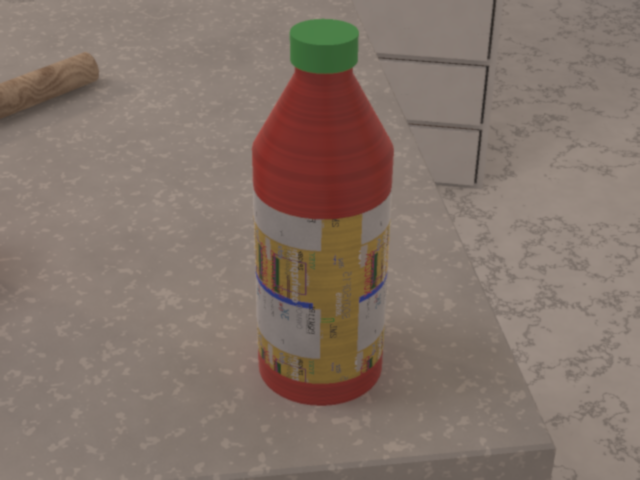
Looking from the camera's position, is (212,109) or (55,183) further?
(212,109)

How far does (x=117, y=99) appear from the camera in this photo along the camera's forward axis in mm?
814

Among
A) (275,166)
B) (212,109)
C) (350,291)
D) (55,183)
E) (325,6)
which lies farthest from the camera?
(325,6)

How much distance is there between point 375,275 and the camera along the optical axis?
491 mm

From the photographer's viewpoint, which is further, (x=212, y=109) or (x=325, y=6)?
(x=325, y=6)

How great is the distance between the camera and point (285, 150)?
45.3 centimetres

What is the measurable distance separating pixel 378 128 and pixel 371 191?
0.029 m

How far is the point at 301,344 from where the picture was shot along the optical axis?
1.643ft

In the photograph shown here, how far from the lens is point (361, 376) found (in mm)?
520

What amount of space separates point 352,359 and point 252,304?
10.1cm

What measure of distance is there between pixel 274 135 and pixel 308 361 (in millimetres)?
117

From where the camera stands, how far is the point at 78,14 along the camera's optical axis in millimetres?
964

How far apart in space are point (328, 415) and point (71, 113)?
387 millimetres

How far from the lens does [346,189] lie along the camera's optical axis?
1.486 ft

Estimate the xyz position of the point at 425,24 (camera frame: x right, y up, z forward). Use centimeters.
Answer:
(19.5, 39.8, 189.8)

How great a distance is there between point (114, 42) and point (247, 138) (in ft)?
0.721

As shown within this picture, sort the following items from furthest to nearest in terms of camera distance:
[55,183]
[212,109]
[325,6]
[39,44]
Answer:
1. [325,6]
2. [39,44]
3. [212,109]
4. [55,183]

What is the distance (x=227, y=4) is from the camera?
99.0 centimetres

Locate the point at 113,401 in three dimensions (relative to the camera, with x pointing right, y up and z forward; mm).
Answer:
(-105, -82, 523)

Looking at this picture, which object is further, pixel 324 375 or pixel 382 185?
pixel 324 375

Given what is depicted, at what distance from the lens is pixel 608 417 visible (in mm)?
1528

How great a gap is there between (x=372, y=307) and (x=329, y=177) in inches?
3.24

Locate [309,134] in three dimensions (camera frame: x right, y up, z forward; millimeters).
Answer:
(-5, 46, 448)
